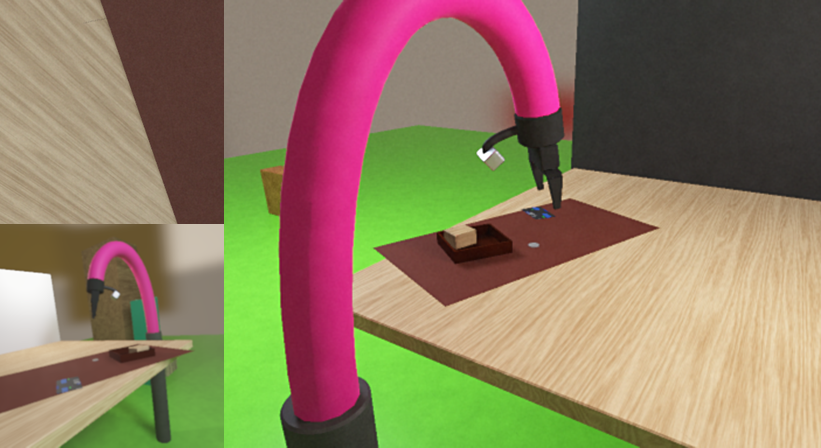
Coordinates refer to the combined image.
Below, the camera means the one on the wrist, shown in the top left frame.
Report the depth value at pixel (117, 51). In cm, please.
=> 25.6 centimeters
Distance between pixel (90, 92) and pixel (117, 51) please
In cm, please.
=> 3.0 centimeters
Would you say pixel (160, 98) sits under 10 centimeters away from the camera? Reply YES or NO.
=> NO
